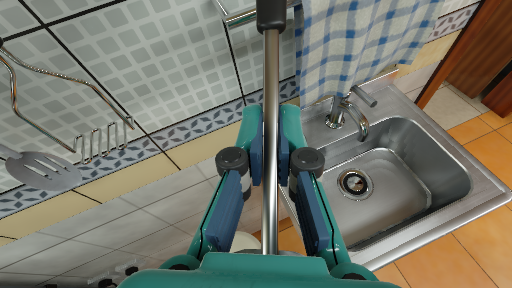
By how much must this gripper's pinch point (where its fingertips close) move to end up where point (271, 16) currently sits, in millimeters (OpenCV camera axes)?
(0, -68, -3)

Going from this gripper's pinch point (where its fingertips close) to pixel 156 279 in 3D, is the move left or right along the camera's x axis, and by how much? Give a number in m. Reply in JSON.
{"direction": "left", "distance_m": 0.032}

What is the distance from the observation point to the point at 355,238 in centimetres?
54.8

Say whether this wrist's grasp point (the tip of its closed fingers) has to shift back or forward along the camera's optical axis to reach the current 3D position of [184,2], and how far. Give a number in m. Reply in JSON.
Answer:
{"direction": "forward", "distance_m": 0.162}

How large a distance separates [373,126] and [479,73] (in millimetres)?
1524

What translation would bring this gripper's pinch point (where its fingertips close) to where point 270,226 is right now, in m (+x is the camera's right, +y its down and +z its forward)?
(-0.001, 0.047, -0.018)

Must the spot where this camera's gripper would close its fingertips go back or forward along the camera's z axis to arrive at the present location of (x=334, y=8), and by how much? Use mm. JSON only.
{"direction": "forward", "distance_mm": 157}

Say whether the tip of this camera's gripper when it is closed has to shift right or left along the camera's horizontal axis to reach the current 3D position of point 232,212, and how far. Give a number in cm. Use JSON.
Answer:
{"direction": "left", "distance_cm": 1.8}

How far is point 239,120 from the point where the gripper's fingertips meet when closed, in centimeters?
39.1

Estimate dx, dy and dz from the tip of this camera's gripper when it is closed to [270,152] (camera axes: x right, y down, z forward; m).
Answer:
(-0.001, 0.010, -0.012)

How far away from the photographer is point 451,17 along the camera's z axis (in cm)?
52.8

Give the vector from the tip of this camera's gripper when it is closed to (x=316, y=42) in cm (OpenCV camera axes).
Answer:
(7.4, -13.4, 18.4)

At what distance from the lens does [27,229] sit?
1.730ft

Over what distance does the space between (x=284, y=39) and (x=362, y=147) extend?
385mm

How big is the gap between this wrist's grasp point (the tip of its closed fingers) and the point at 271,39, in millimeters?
55

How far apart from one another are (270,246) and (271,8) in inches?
5.14

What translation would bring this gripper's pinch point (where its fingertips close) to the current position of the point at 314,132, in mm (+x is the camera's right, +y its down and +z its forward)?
(135, -23, 438)

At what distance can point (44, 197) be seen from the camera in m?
0.47

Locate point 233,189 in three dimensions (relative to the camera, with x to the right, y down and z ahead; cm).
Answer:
(-0.9, 1.8, 9.2)

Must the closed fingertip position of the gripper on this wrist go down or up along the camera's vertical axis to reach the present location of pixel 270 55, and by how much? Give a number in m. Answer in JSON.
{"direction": "up", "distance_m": 0.045}
